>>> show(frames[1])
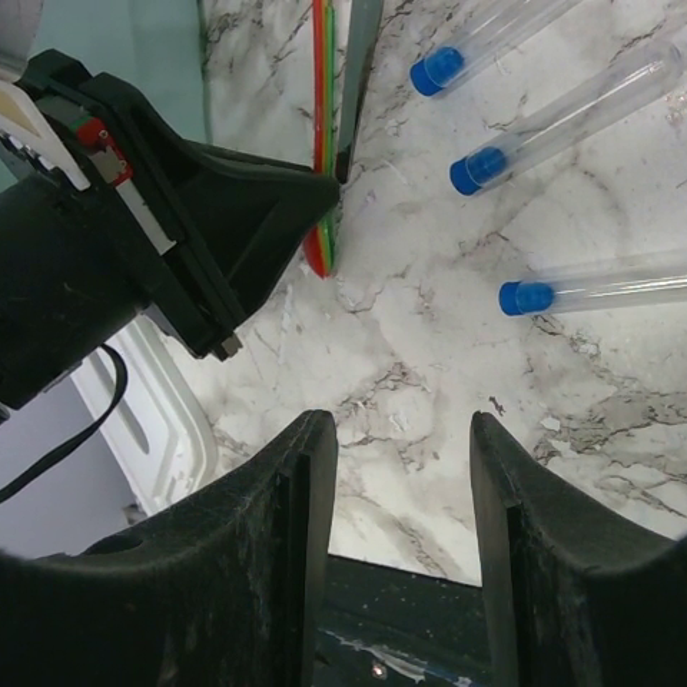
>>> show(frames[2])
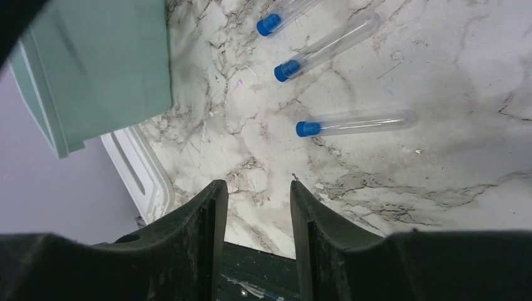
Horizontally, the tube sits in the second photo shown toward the right.
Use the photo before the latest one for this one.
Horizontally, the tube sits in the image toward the right.
